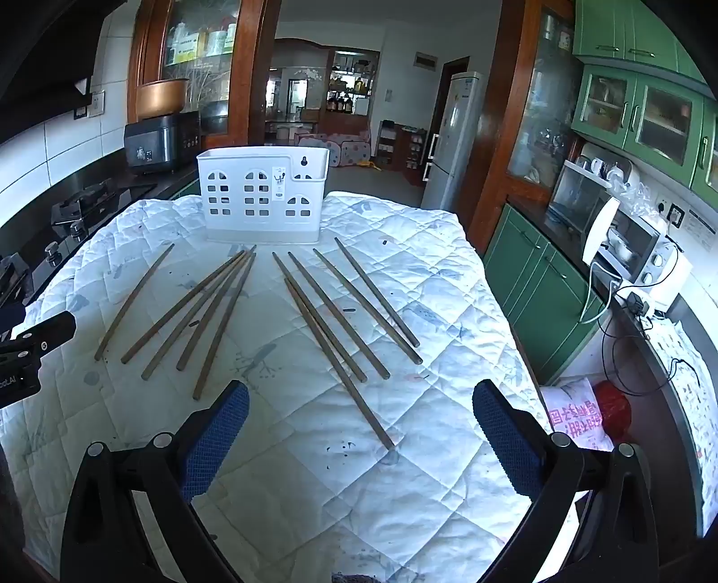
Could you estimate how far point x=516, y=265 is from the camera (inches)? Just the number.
42.2
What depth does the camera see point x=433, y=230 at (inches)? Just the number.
19.7
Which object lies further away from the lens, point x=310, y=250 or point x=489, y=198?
point x=489, y=198
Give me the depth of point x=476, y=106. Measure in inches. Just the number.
54.5
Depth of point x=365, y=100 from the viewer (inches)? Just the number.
146.9
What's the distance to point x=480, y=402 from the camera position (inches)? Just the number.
3.7
